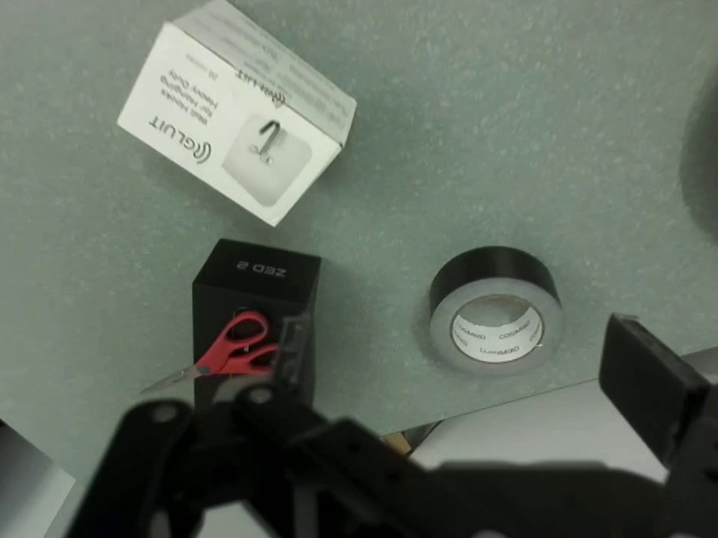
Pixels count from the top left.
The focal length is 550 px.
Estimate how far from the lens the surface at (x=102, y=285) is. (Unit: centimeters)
Approximately 58.4 cm
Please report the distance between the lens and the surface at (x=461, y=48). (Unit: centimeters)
Approximately 40.9 cm
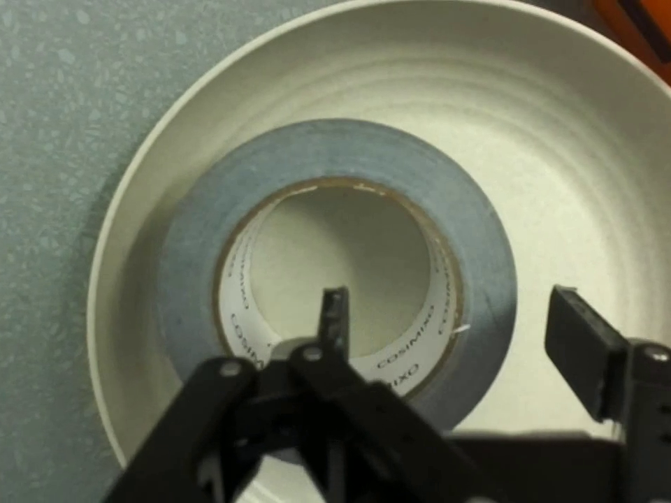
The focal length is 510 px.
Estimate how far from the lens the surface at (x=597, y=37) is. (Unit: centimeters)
Approximately 16.9 cm
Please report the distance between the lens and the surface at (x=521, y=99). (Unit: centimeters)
Approximately 19.8 cm
